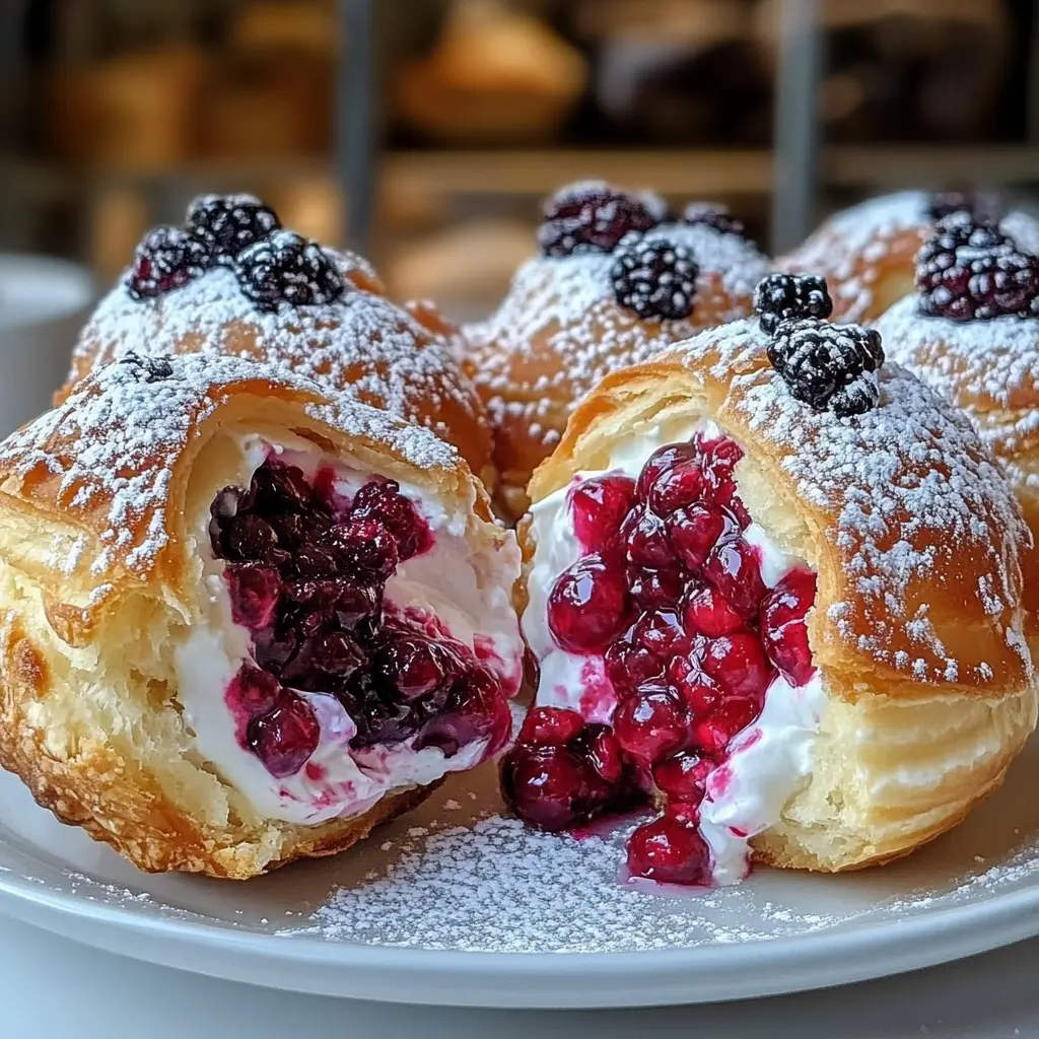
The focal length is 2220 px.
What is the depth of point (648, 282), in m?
0.434
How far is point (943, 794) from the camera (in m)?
0.329
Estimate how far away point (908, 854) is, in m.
0.336
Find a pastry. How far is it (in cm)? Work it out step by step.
Position in the image: (769, 608)
Edge pixels: (740, 878), (807, 288)
Size in pixels = sqrt((807 - 740)^2 + (878 - 288)^2) = 594 px
Real size ≈ 9.2 cm
Distance = focal length * real size / size in pixels = 2220 * 9.2 / 594 = 34.4 cm
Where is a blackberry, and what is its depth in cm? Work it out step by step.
Position in the image: (595, 218)
Edge pixels: (538, 229), (663, 205)
Size in pixels = sqrt((663 - 538)^2 + (229 - 205)^2) = 127 px
Real size ≈ 2.6 cm
Distance = focal length * real size / size in pixels = 2220 * 2.6 / 127 = 45.4 cm
